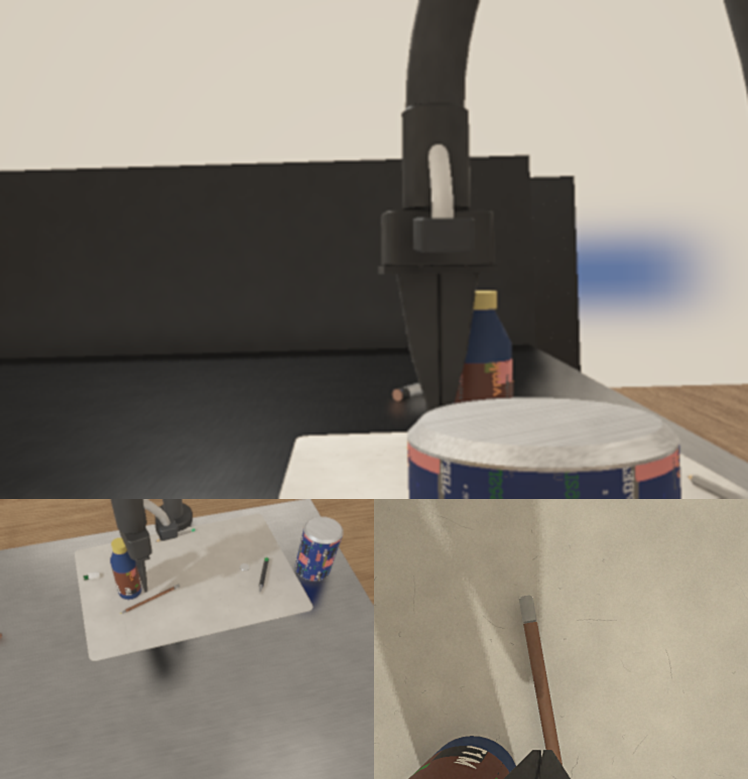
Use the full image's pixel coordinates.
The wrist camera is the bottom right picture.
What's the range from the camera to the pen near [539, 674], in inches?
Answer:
6.0 inches
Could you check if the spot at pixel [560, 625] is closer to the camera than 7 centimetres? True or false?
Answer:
False
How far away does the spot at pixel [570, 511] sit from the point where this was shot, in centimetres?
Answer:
15.9 centimetres
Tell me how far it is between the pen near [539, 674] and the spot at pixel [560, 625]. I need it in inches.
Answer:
1.1 inches
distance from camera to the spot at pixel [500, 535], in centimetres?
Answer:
15.9 centimetres
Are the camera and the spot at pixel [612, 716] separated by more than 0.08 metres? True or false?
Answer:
True
